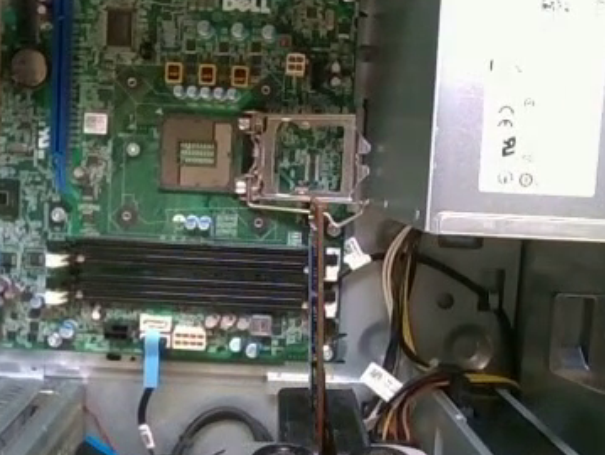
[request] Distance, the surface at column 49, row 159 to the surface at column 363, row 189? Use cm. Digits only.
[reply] 17.6
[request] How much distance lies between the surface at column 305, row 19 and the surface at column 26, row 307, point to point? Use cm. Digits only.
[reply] 22.9
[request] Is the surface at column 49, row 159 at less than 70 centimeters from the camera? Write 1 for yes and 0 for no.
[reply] 1
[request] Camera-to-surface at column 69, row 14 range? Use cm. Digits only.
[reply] 36.0
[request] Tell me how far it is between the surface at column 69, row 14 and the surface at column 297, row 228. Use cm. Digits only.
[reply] 17.3
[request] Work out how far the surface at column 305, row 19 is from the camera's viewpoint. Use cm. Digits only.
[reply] 37.3
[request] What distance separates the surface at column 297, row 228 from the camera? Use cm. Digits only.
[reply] 38.2
